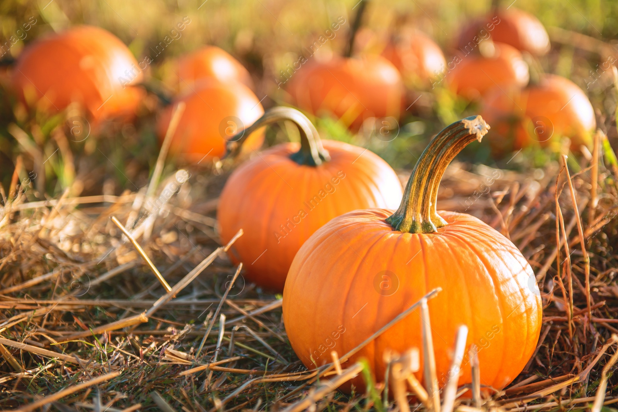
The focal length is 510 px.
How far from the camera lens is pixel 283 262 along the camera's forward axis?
2611 millimetres

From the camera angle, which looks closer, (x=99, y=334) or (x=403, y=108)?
(x=99, y=334)

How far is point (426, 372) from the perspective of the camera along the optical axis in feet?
4.41

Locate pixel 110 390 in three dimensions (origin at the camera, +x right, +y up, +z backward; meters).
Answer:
(-0.68, -0.64, -1.75)

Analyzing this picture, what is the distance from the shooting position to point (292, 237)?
2.54 meters

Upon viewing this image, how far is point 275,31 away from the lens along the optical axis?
704cm

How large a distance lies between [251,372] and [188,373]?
23 centimetres

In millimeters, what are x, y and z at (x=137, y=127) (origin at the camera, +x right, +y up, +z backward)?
(-1667, 765, -4953)

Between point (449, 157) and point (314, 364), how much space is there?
0.87 meters

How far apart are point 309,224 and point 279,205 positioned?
0.18 metres

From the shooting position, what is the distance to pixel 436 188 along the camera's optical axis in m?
1.83

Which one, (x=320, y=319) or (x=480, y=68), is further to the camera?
(x=480, y=68)

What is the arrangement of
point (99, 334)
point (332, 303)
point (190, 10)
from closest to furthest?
point (332, 303) → point (99, 334) → point (190, 10)

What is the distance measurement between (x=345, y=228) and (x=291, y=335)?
45 centimetres

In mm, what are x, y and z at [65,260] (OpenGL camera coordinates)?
(-1298, -293, -2713)

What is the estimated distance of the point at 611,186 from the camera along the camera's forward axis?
98.7 inches

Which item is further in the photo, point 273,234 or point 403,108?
point 403,108

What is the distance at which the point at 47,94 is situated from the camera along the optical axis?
14.6 feet

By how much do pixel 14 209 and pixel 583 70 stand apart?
18.2 ft

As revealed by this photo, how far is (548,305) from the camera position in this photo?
7.09 feet

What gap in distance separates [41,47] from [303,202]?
3.41m

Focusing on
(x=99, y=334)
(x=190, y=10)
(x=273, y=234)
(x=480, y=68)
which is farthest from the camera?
(x=190, y=10)

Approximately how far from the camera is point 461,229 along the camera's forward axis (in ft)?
6.06
